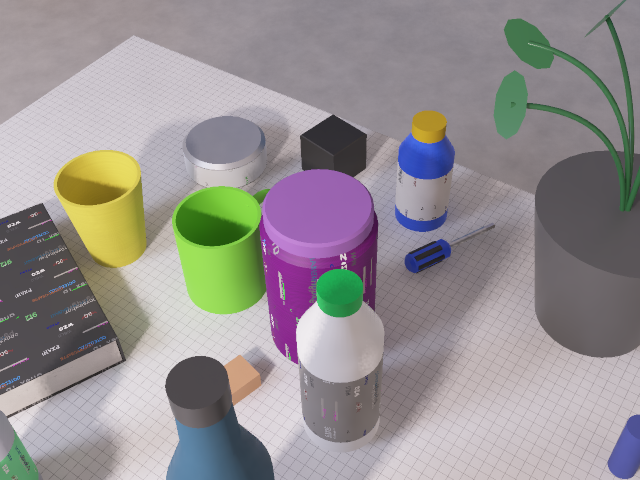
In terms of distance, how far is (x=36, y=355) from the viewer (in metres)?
0.634

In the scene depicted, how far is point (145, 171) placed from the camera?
0.831m

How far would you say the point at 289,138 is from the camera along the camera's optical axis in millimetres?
862

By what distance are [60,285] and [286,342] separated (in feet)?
0.676

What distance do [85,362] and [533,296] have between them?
0.387 meters

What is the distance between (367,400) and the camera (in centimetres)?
56.2

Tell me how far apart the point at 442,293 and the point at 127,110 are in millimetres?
430

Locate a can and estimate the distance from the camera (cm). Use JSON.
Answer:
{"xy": [225, 152], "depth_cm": 79.5}

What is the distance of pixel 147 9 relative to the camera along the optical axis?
7.613ft

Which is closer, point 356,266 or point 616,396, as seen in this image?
point 356,266

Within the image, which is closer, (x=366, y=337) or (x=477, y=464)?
(x=366, y=337)

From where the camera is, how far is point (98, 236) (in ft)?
2.294

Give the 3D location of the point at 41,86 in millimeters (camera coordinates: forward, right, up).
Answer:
(2069, -726, 400)

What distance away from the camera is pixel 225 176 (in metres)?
0.789

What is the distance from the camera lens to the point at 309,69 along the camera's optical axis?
6.862 ft

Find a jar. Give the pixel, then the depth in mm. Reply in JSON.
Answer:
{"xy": [313, 244], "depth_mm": 548}

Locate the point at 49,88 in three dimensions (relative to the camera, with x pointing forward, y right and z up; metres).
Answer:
(2.062, -0.703, 0.394)

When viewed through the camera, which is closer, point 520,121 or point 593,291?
point 520,121

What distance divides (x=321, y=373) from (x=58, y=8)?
2109 millimetres
